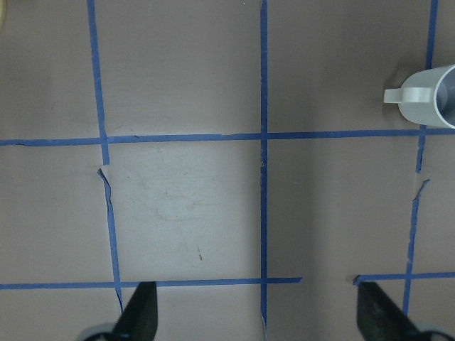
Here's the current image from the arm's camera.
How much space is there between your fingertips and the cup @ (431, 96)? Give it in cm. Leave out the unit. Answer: 36.5
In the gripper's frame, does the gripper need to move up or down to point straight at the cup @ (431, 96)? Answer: up
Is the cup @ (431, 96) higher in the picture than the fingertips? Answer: yes
